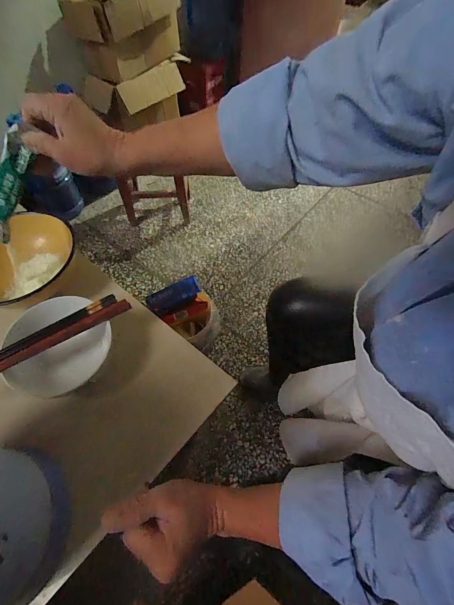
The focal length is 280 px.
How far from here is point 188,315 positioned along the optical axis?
76.6 centimetres

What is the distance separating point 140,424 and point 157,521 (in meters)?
0.135

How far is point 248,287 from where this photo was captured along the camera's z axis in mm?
1061

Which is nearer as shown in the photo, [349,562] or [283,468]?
[349,562]

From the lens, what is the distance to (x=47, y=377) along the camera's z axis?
347 millimetres

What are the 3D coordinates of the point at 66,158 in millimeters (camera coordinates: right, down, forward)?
(-180, -157, 315)

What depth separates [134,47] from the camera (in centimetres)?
112.9

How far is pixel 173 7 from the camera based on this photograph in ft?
3.641

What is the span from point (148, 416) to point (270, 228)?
1.042 metres

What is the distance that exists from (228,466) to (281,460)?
0.141 m

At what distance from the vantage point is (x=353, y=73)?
25.1 cm

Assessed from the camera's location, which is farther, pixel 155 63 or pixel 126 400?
pixel 155 63

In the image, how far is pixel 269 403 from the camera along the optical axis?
80.1 centimetres

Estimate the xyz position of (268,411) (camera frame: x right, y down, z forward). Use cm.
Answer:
(11.4, 32.2, 79.1)

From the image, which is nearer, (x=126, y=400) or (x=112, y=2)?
(x=126, y=400)

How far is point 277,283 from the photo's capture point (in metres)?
1.075

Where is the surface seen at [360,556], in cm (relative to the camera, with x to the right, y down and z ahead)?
(10.6, 20.5, 21.5)

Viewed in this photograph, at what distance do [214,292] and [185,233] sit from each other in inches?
13.10

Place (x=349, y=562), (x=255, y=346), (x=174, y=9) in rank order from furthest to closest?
(x=174, y=9), (x=255, y=346), (x=349, y=562)

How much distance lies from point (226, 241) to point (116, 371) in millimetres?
901

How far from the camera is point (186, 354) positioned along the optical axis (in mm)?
396

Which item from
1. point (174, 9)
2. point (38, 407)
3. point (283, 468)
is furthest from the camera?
point (174, 9)

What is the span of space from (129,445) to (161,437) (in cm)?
4.2
